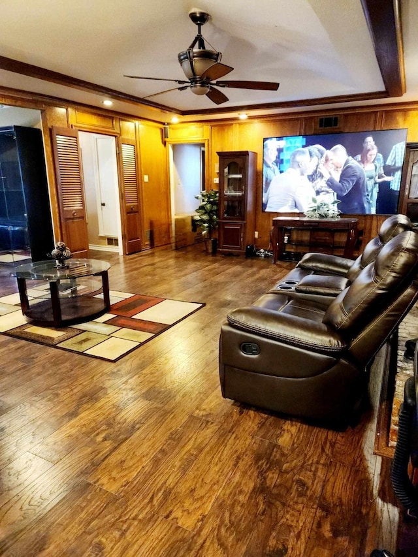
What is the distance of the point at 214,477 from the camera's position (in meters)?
1.64

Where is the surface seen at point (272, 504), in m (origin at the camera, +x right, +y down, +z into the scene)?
(0.26, 0.94, 1.50)

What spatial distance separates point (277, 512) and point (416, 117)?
6009mm

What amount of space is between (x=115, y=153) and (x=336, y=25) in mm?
4447

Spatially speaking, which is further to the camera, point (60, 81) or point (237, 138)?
point (237, 138)

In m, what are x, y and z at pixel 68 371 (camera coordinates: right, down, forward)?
(-1.01, 0.67, 2.59)

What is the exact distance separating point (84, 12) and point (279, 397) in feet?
10.1

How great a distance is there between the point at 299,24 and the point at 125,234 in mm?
4629

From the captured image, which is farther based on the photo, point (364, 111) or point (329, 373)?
point (364, 111)

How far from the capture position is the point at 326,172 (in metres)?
6.05

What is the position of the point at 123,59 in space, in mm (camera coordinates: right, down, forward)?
(-889, -2289, 3742)

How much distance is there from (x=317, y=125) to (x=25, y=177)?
4716mm

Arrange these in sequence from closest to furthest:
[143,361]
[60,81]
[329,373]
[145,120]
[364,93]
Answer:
[329,373] → [143,361] → [60,81] → [364,93] → [145,120]

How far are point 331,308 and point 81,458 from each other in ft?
4.88

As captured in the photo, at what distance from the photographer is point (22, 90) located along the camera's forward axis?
469cm

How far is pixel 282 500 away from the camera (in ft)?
4.98

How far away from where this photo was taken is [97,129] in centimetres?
589

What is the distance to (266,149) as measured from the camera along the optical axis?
21.2 feet

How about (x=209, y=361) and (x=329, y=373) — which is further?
(x=209, y=361)

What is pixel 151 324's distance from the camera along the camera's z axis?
3.40 meters

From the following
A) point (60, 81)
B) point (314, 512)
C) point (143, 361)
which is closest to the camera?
point (314, 512)

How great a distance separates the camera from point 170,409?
213 centimetres

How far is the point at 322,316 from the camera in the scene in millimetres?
2361
